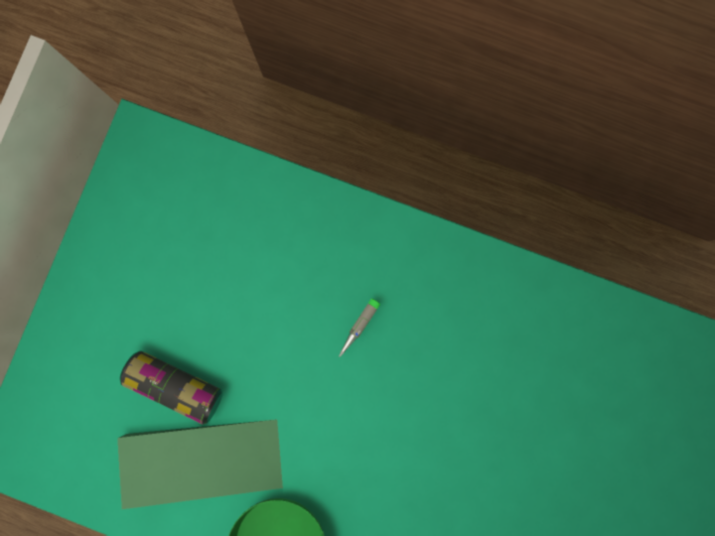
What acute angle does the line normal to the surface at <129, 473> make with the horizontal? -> 82°.
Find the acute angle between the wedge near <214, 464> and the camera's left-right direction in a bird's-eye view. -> 5°.
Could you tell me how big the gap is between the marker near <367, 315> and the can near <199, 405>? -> 17.1 centimeters.
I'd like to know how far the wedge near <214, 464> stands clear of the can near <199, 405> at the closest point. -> 0.9 centimeters.
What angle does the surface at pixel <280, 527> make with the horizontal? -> 0°.
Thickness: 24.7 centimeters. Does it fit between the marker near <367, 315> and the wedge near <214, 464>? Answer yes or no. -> No.
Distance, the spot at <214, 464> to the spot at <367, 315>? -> 30.0 centimeters.
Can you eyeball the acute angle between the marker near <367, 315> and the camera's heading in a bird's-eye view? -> 37°.
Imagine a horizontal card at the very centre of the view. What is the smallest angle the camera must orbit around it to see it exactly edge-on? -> 85°.
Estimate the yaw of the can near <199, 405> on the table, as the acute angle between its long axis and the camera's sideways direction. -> 25°.
